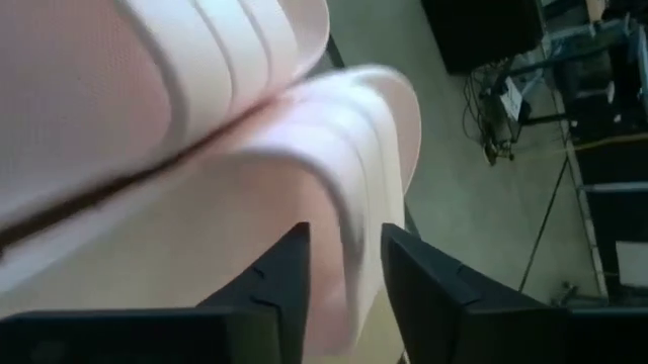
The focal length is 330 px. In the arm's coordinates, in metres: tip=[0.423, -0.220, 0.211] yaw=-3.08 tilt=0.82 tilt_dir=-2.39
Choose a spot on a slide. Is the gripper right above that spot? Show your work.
Slide: pixel (348, 238)
Where the gripper would land: (354, 236)
Gap right in the picture ≈ -0.004 m
Gap up in the picture ≈ 0.000 m
Picture right, in the arm's axes = (cos(yaw), sin(yaw)) = (cos(-3.08), sin(-3.08)) = (-0.998, -0.062)
Picture up, in the arm's axes = (-sin(yaw), cos(yaw)) = (0.062, -0.998)
Move = gap right · picture right + gap up · picture up = -0.004 · (-0.998, -0.062) + 0.000 · (0.062, -0.998) = (0.004, 0.000) m
Target = tip + move = (0.423, -0.220) + (0.004, 0.000) = (0.427, -0.220) m
Distance to move = √(0.004² + 0.000²) = 0.004 m
Lined up (within 0.02 m)? 0.004 < 0.02, so yes
